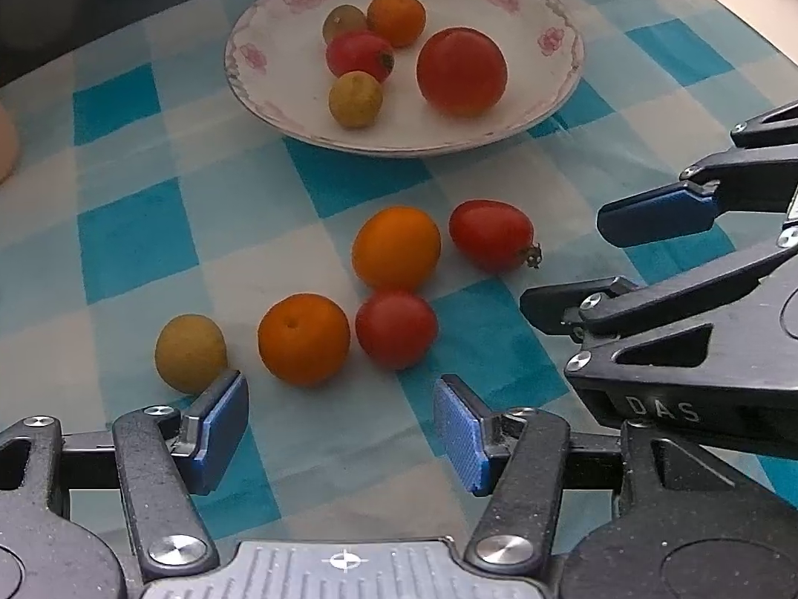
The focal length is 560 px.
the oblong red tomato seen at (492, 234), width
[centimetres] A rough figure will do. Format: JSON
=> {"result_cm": 3}
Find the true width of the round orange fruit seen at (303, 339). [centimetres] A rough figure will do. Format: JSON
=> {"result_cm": 3}
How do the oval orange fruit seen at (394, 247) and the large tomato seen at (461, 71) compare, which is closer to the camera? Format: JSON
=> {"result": "oval orange fruit"}
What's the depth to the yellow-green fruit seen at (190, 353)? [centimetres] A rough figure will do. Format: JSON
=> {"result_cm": 19}
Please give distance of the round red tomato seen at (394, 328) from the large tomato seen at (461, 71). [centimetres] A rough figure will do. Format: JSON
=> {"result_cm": 12}
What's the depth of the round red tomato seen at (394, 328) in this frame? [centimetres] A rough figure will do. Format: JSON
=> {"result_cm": 19}
